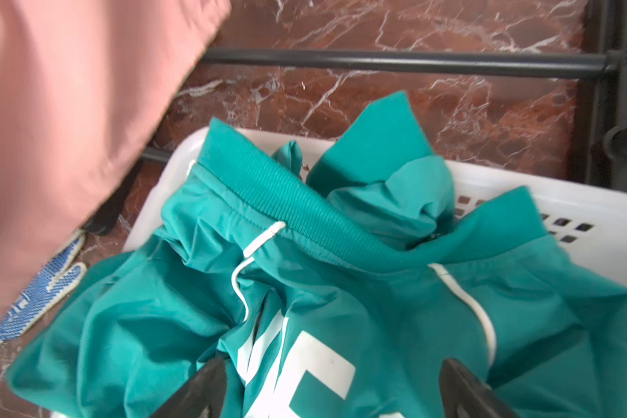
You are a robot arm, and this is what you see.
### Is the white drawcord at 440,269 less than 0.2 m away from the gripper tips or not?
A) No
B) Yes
B

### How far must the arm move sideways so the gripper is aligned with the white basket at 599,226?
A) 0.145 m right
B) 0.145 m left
A

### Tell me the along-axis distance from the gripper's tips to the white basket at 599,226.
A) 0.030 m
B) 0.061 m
B

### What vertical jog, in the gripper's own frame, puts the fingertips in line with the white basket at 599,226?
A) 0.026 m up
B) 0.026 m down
A

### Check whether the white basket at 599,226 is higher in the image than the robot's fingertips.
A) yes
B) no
A

